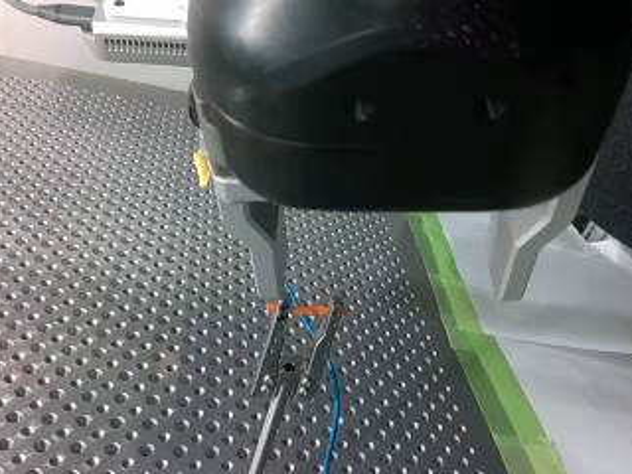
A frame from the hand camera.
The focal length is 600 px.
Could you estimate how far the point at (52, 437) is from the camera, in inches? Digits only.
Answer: 14.5
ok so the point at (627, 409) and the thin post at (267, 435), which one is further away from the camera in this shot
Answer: point at (627, 409)
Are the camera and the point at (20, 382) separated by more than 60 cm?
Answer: No.
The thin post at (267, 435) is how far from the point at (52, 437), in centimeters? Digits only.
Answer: 14.5
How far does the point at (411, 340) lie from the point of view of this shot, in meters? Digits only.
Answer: 0.527
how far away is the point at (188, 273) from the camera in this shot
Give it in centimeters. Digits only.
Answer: 53.1
